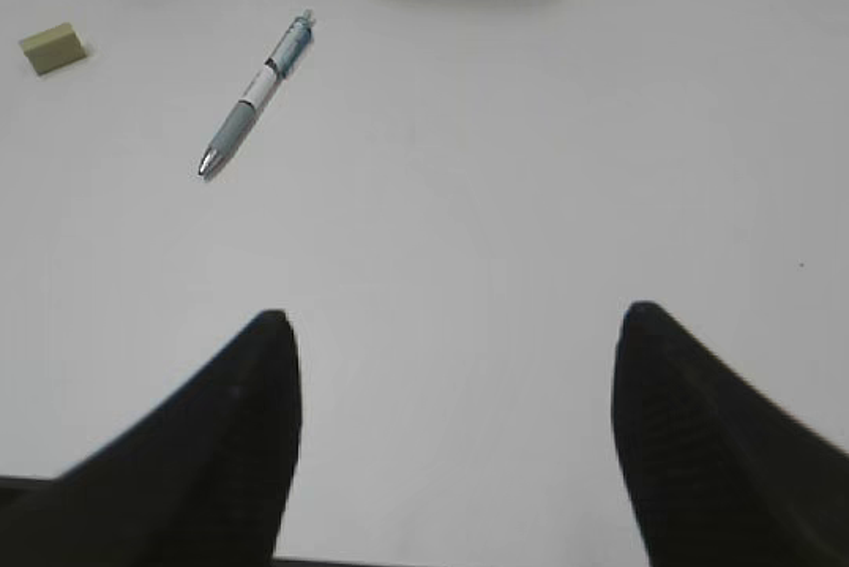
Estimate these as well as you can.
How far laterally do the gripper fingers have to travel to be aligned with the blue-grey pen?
104 millimeters left

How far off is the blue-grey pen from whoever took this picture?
around 480 millimeters

